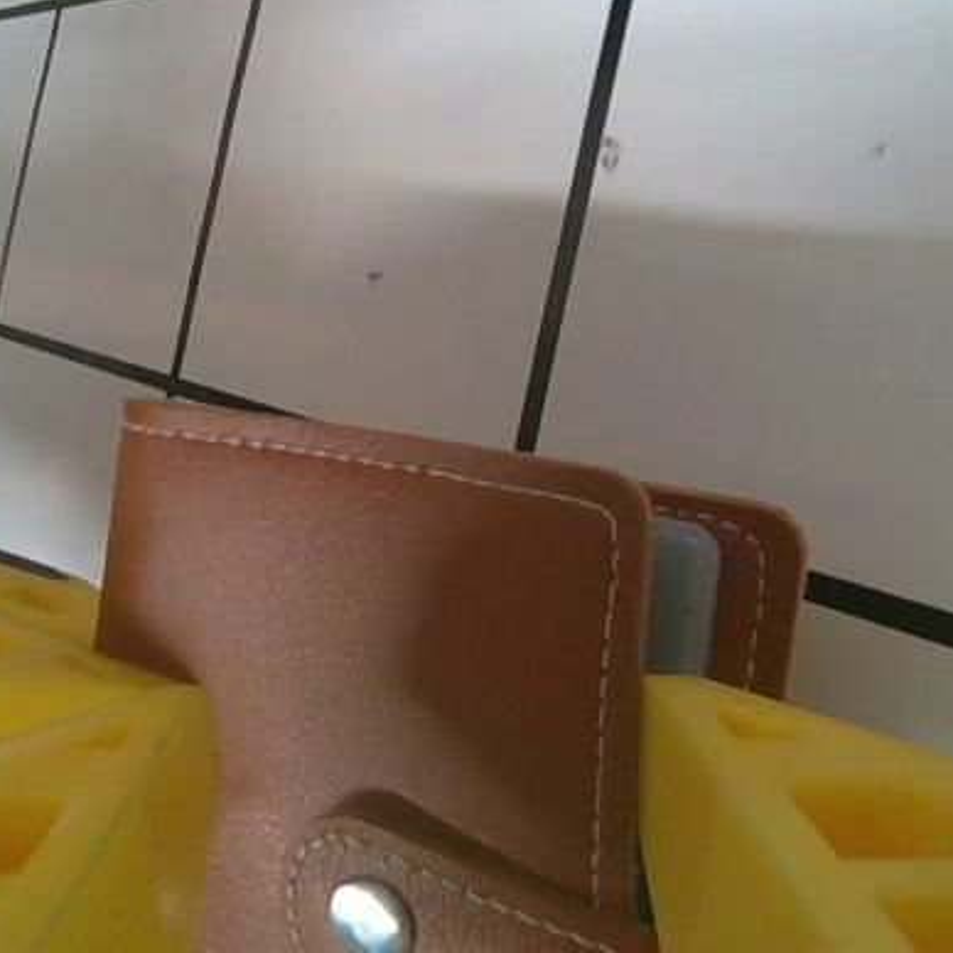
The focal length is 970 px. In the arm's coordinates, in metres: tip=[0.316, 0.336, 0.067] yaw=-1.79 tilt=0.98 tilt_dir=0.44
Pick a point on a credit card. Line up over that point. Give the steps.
Credit card: at (679, 598)
Spot straight below the gripper: (463, 726)
Error right in the image ≈ 0.021 m
Error up in the image ≈ 0.012 m
Image right, in the arm's axes = (cos(yaw), sin(yaw)) = (cos(-1.79), sin(-1.79)) = (-0.217, -0.976)
Image up, in the arm's axes = (-sin(yaw), cos(yaw)) = (0.976, -0.217)
Move = error right × image right + error up × image up = 0.021 × (-0.217, -0.976) + 0.012 × (0.976, -0.217) = (0.007, -0.023) m
Goal = tip + move = (0.316, 0.336) + (0.007, -0.023) = (0.323, 0.313) m
Length of the move = √(0.007² + (-0.023)²) = 0.024 m
Lined up before moving (within 0.02 m)? 0.024 ≥ 0.02, so no
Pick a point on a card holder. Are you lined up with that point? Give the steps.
Card holder: at (381, 612)
Spot straight below the gripper: (463, 726)
Error right in the image ≈ -0.008 m
Error up in the image ≈ 0.012 m
Image right, in the arm's axes = (cos(yaw), sin(yaw)) = (cos(-1.79), sin(-1.79)) = (-0.217, -0.976)
Image up, in the arm's axes = (-sin(yaw), cos(yaw)) = (0.976, -0.217)
Move = error right × image right + error up × image up = -0.008 × (-0.217, -0.976) + 0.012 × (0.976, -0.217) = (0.013, 0.005) m
Goal = tip + move = (0.316, 0.336) + (0.013, 0.005) = (0.329, 0.341) m
Length of the move = √(0.013² + 0.005²) = 0.014 m
Lined up (within 0.02 m)? 0.014 < 0.02, so yes
